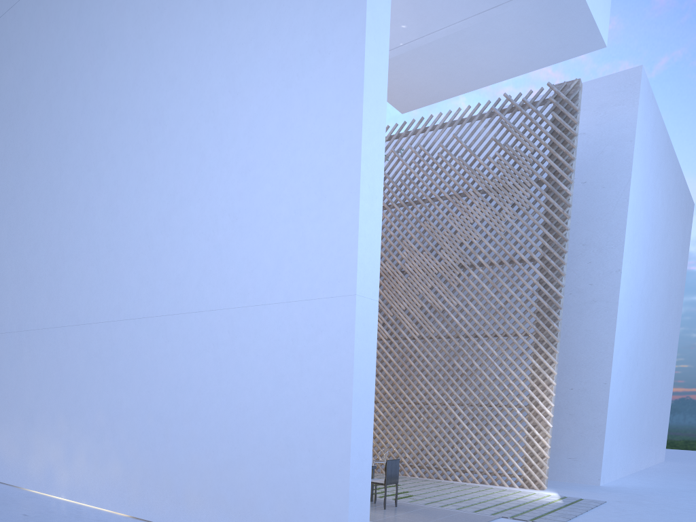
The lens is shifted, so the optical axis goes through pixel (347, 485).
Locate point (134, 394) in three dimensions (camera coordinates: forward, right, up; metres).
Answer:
(3.88, -1.48, 0.63)

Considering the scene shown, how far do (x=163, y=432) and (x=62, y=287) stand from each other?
165cm

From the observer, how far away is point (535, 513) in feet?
15.5

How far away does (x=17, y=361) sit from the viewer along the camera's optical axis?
491cm

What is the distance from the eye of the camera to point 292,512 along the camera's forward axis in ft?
10.1

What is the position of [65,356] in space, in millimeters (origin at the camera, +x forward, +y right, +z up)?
(4395, -2219, 1017)

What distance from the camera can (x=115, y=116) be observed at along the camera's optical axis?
12.2 feet

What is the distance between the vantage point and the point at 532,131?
19.0 feet

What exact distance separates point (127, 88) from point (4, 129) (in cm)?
182

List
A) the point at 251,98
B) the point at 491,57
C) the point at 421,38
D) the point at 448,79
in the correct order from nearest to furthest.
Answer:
the point at 251,98 < the point at 421,38 < the point at 491,57 < the point at 448,79

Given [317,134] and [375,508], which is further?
[375,508]

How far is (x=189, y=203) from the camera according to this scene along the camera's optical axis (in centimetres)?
335

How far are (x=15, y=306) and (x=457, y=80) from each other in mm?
4575

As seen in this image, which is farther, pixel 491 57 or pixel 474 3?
pixel 491 57

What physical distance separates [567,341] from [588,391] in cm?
67

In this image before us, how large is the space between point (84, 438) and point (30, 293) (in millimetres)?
1397

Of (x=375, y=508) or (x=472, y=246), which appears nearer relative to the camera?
(x=375, y=508)

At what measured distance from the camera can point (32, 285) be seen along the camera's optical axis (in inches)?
182

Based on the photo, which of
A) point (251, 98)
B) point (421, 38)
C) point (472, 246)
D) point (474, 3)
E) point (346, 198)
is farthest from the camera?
point (472, 246)

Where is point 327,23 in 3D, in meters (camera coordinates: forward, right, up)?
(2.64, -0.09, 2.18)

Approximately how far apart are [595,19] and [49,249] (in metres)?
4.69

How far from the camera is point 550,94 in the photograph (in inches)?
262

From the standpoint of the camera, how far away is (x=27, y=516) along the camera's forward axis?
156 inches
